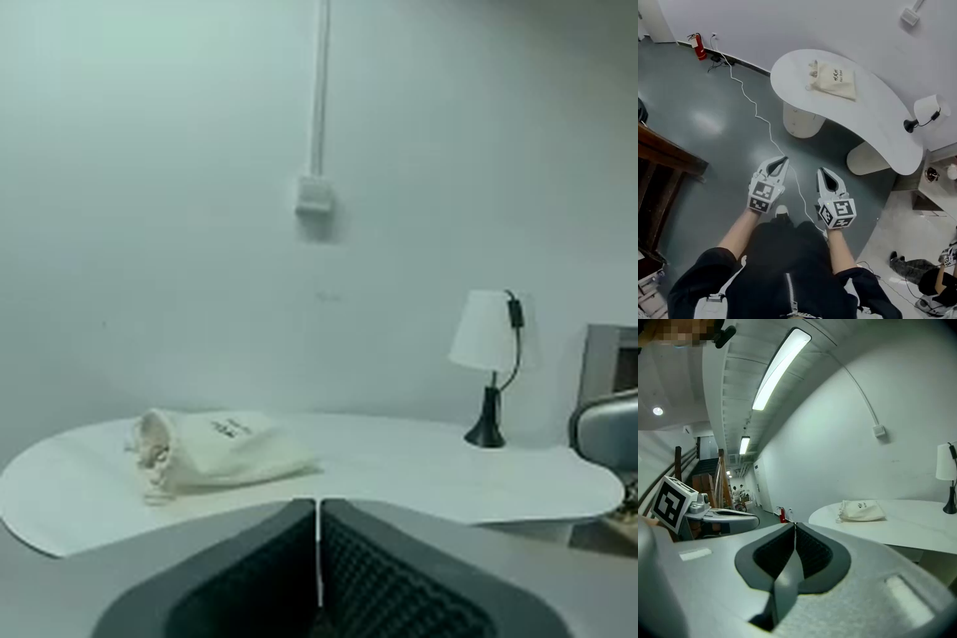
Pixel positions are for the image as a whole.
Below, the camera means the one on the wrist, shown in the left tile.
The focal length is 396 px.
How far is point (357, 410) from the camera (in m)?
1.091
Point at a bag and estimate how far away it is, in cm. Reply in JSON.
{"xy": [212, 444], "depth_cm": 66.0}
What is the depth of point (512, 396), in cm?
120.3
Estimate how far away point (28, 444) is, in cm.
91.2
